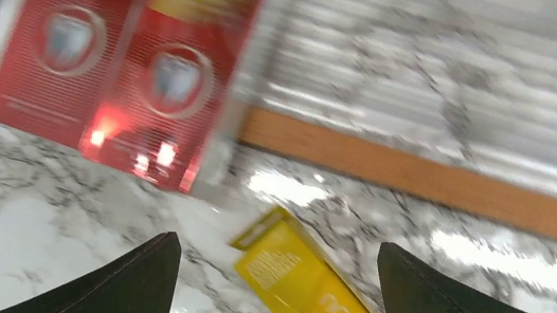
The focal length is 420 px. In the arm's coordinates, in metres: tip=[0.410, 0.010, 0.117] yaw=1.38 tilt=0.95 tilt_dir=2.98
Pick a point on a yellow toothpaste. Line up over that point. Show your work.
Yellow toothpaste: pixel (283, 264)
Going straight down, the gripper lands at: (285, 245)
Gap right in the picture: about 0.000 m
Gap up in the picture: about -0.010 m
Picture right, in the arm's axes = (cos(yaw), sin(yaw)) = (cos(1.38), sin(1.38)) = (0.190, 0.982)
Picture up, in the arm's axes = (-sin(yaw), cos(yaw)) = (-0.982, 0.190)
Move = gap right * picture right + gap up * picture up = 0.000 * (0.190, 0.982) + (-0.010) * (-0.982, 0.190) = (0.010, -0.002) m
New position = tip + move = (0.410, 0.010) + (0.010, -0.002) = (0.420, 0.008) m
Distance to move = sqrt(0.010^2 + (-0.002)^2) = 0.010 m
Lined up to begin with (within 0.02 m)? 0.010 < 0.02, so yes
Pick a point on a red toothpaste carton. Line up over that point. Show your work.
Red toothpaste carton: pixel (50, 79)
Going straight down, the gripper lands at: (285, 245)
Gap right in the picture: about -0.109 m
Gap up in the picture: about 0.079 m
Picture right, in the arm's axes = (cos(yaw), sin(yaw)) = (cos(1.38), sin(1.38)) = (0.190, 0.982)
Picture up, in the arm's axes = (-sin(yaw), cos(yaw)) = (-0.982, 0.190)
Move = gap right * picture right + gap up * picture up = -0.109 * (0.190, 0.982) + 0.079 * (-0.982, 0.190) = (-0.098, -0.092) m
New position = tip + move = (0.410, 0.010) + (-0.098, -0.092) = (0.312, -0.082) m
Distance to move = sqrt((-0.098)^2 + (-0.092)^2) = 0.134 m
Lined up to begin with (within 0.02 m)? 0.134 >= 0.02, so no
